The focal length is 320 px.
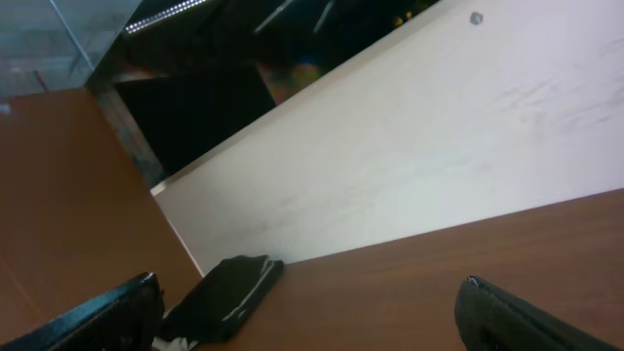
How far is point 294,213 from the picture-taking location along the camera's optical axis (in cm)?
81.7

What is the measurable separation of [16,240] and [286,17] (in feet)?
2.828

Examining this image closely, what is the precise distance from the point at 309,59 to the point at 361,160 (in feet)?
0.794

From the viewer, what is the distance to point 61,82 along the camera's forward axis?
1240 millimetres

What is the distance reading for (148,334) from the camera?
0.087 m

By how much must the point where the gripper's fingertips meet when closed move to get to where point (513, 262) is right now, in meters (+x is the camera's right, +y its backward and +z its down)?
(0.292, -0.353, 0.092)

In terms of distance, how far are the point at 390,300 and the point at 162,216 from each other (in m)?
0.879

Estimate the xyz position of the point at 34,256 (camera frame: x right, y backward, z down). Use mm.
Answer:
(-707, -807, 213)

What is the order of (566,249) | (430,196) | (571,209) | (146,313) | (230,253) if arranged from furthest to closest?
(230,253)
(430,196)
(571,209)
(566,249)
(146,313)

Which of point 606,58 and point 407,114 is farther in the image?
point 407,114

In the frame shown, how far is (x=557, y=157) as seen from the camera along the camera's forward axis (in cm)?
50.8

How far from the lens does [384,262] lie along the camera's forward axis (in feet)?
2.068

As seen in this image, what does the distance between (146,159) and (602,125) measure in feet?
3.981

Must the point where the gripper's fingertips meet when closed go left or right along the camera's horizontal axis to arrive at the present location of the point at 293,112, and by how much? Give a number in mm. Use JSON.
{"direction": "left", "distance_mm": 34}

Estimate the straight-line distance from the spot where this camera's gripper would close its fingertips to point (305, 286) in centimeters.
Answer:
65.4

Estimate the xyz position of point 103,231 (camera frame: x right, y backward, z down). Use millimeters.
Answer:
(-619, -945, 173)

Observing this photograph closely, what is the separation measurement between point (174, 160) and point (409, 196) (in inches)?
30.43

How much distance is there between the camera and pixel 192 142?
38.42 inches

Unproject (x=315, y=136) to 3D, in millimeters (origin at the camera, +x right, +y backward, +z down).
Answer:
(14, -706, -85)

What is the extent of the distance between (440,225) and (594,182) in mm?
253

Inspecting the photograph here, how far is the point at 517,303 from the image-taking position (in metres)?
0.073

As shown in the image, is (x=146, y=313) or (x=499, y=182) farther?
(x=499, y=182)

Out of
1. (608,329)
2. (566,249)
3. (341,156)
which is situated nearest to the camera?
(608,329)

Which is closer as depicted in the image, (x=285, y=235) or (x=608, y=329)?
(x=608, y=329)

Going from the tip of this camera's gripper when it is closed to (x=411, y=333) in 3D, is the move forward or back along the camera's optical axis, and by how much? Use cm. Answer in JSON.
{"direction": "forward", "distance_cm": 32.4}

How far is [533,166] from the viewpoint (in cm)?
52.7

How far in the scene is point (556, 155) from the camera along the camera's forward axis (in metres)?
0.508
